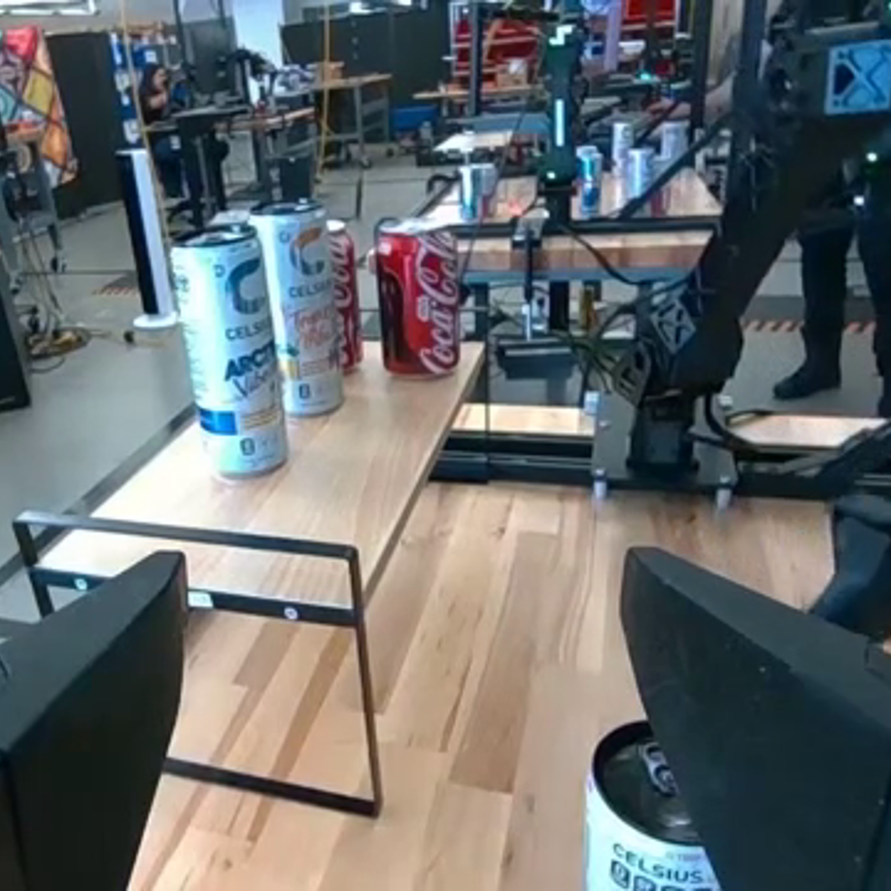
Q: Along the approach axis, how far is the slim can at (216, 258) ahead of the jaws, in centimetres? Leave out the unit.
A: 38.8
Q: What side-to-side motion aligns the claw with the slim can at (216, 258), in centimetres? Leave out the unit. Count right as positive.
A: -8.2
